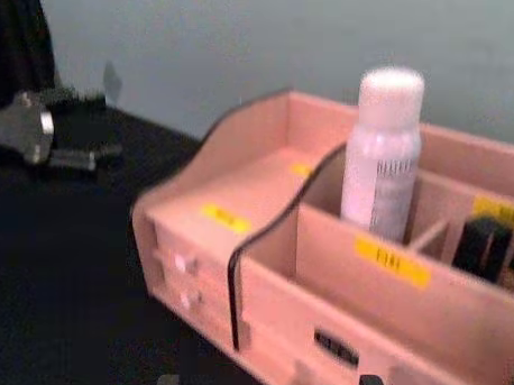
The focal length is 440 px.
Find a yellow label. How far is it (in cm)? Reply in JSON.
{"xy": [412, 272], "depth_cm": 25.6}
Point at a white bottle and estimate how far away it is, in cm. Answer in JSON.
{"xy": [384, 141], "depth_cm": 25.4}
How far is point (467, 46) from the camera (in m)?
0.37
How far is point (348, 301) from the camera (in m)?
0.31
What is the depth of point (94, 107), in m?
0.41
